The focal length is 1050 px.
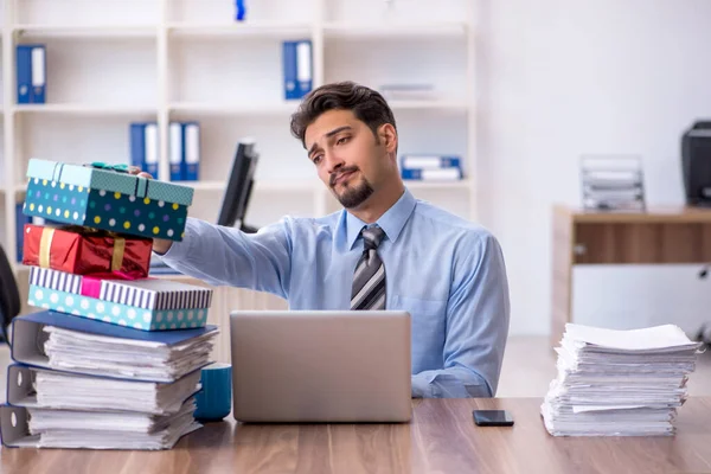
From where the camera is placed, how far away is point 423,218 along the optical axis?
2.45 meters

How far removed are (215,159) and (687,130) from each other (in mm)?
2602

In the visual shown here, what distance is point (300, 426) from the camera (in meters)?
1.80

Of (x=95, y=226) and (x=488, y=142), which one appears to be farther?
(x=488, y=142)

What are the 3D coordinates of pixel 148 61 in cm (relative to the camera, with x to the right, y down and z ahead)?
(-117, -99, 590)

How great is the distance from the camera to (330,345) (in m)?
1.76

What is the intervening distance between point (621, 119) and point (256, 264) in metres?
4.01

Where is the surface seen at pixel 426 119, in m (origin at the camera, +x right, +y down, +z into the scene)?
(0.40, -0.67, 5.96)

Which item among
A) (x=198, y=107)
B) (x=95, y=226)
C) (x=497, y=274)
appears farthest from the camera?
(x=198, y=107)

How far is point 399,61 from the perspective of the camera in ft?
19.4

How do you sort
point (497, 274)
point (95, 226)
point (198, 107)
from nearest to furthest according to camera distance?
point (95, 226) < point (497, 274) < point (198, 107)

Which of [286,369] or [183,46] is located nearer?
[286,369]

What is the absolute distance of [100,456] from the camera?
164 cm

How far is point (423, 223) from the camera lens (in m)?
2.44

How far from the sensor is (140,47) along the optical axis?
588 cm

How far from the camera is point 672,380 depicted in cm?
174

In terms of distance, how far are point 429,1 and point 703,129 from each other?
165 cm

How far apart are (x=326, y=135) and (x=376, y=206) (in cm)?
20

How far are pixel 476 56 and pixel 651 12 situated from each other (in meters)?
1.01

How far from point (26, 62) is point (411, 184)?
2161 mm

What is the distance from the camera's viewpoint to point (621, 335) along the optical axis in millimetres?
1824

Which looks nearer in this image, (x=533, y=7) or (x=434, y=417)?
(x=434, y=417)

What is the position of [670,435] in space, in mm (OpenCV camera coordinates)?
(525, 331, 1745)
